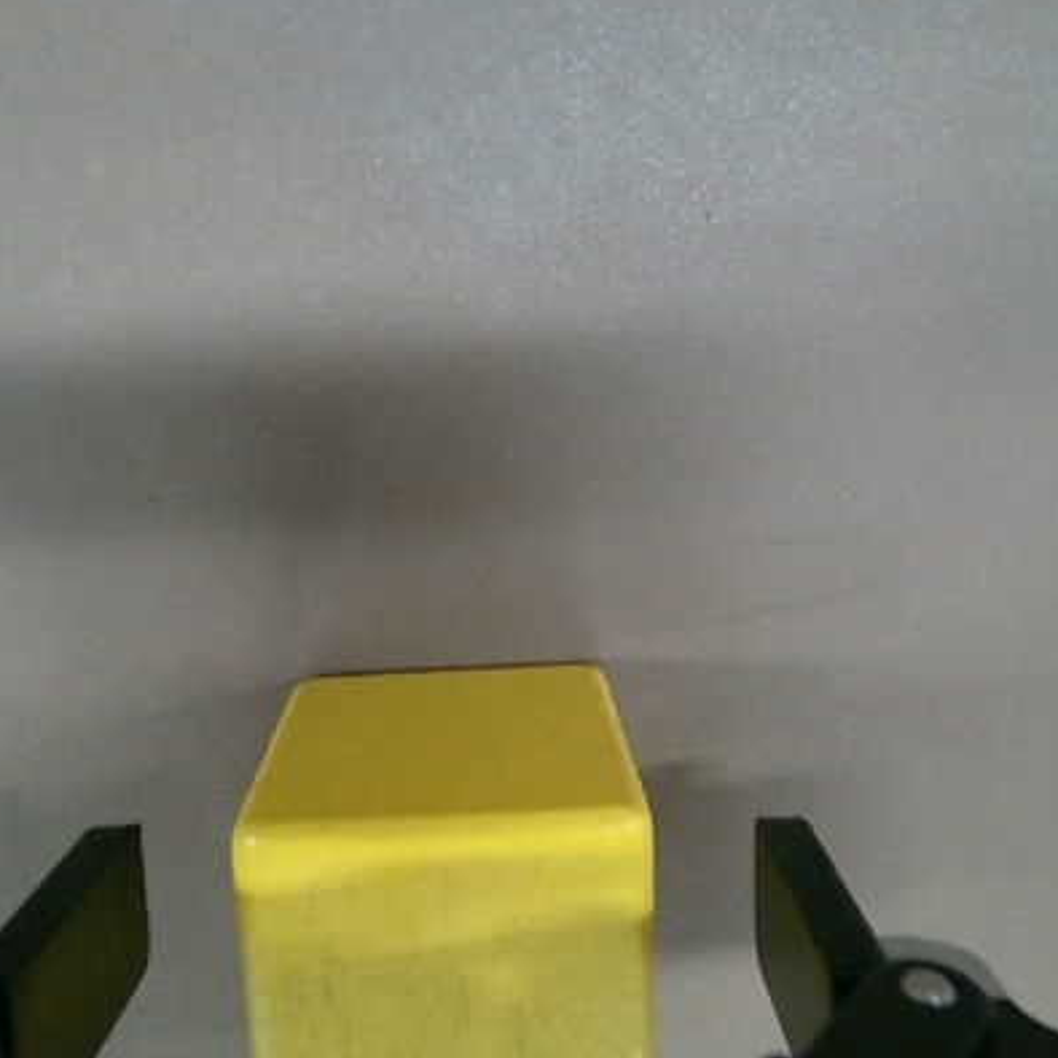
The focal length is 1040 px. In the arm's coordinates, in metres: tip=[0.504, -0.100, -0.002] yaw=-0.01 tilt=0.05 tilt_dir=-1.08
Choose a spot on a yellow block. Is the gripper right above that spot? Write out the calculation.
Yellow block: at (444, 860)
Going straight down, the gripper lands at: (450, 841)
Gap right in the image ~ 0.001 m
Gap up in the image ~ 0.020 m
Image right, in the arm's axes = (cos(yaw), sin(yaw)) = (cos(-0.01), sin(-0.01)) = (1.000, -0.010)
Image up, in the arm's axes = (-sin(yaw), cos(yaw)) = (0.010, 1.000)
Move = gap right * image right + gap up * image up = 0.001 * (1.000, -0.010) + 0.020 * (0.010, 1.000) = (0.001, 0.020) m
New position = tip + move = (0.504, -0.100) + (0.001, 0.020) = (0.505, -0.080) m
Distance to move = sqrt(0.001**2 + 0.020**2) = 0.02002 m
Lined up (within 0.02 m)? 0.02002 >= 0.02, so no
